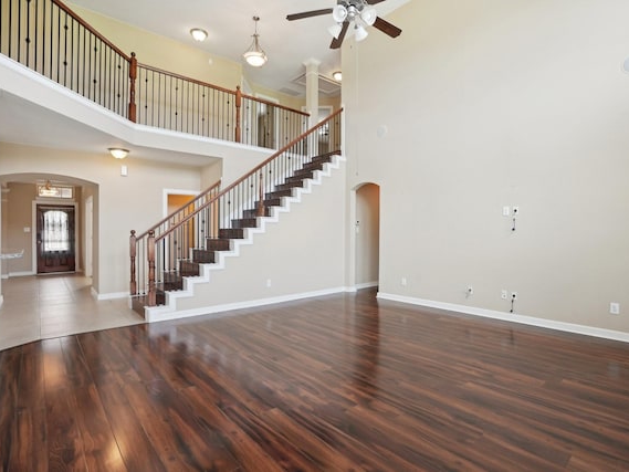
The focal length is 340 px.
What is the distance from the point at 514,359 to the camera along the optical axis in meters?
3.39

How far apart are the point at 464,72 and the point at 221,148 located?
459cm

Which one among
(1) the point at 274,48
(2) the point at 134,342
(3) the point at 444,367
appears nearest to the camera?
(3) the point at 444,367

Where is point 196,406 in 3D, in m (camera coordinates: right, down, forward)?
(-0.87, 1.26, 2.55)

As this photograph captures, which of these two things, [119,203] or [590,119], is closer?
[590,119]

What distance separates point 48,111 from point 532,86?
6.17 meters

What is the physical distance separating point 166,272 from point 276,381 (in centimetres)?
459

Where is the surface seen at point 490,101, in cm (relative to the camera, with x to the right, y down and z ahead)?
(263, -201, 504)

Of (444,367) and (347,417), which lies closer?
(347,417)

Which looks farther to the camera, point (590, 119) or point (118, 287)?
point (118, 287)

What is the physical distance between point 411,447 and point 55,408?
8.28 feet

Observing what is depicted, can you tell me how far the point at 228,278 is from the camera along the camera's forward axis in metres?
5.65

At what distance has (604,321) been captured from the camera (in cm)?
404

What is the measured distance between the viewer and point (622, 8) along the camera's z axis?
3842 mm

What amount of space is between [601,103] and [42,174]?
8555 millimetres

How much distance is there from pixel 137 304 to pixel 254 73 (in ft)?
23.4

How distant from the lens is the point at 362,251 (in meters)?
7.67

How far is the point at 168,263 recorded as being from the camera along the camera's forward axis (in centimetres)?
715

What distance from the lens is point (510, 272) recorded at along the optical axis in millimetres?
4844

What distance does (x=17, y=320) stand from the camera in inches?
202

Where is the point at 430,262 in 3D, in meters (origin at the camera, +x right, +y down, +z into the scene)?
(2.00, 0.45, 5.82)

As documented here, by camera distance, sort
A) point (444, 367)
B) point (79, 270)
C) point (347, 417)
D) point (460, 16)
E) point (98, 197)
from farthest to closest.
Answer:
point (79, 270) > point (98, 197) > point (460, 16) > point (444, 367) > point (347, 417)

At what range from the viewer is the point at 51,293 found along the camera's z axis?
736 cm
